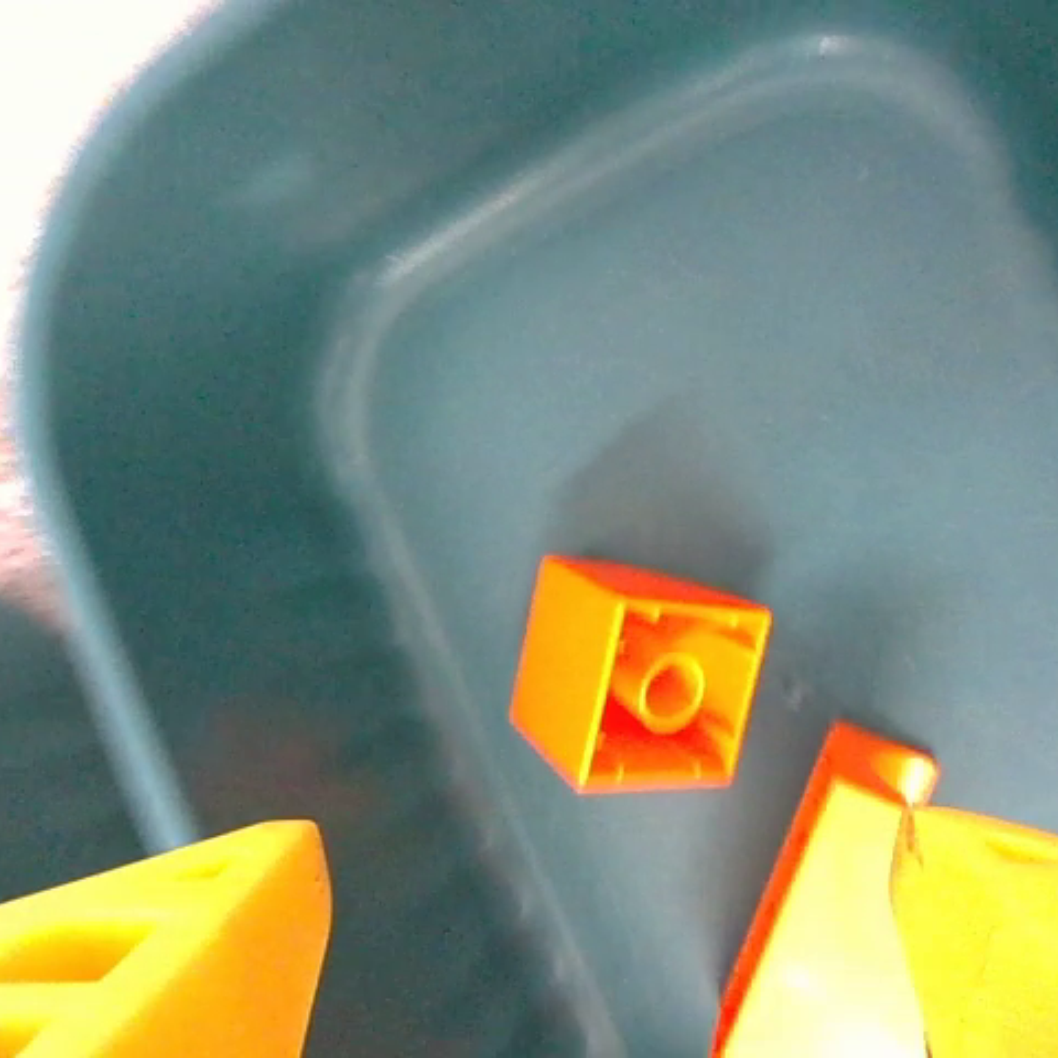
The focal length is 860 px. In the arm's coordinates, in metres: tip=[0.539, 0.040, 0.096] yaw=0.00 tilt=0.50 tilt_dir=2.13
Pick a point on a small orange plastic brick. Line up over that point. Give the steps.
Small orange plastic brick: at (818, 904)
Spot straight below the gripper: (696, 732)
Offset right in the picture: about 0.020 m
Offset up in the picture: about -0.023 m
Picture right, in the arm's axes = (cos(yaw), sin(yaw)) = (cos(0.00), sin(0.00)) = (1.000, 0.000)
Picture up, in the arm's axes = (-sin(yaw), cos(yaw)) = (0.000, 1.000)
Move = offset right * picture right + offset up * picture up = 0.020 * (1.000, 0.000) + (-0.023) * (0.000, 1.000) = (0.020, -0.023) m
Goal = tip + move = (0.539, 0.040) + (0.020, -0.023) = (0.559, 0.017) m
Distance to move = sqrt(0.020^2 + (-0.023)^2) = 0.030 m
Lined up before moving (within 0.02 m)? 0.030 >= 0.02, so no
